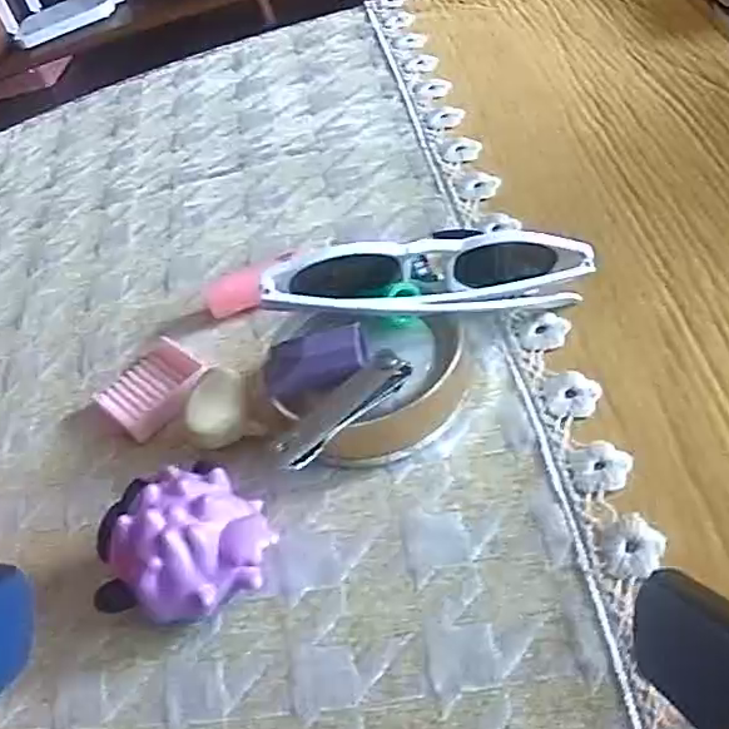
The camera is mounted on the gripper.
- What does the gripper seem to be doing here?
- Possibly picking up or sorting small objects
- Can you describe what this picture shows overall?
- A group of small objects sits on a patterned cloth with a lacy flower trim, laid over a wooden surface. Sunglasses, a nail clipper and several small colourful pieces are gathered in and around a round container, with a bumpy toy nearby. Parts of what look like gripper fingers show at the left and right edges.
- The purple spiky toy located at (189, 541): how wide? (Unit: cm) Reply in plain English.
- Just about 5.2 cm.
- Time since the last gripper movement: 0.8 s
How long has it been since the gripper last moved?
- It has been 0.8 s since the gripper last moved.
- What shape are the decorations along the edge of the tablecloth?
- They are shaped like small flowers.
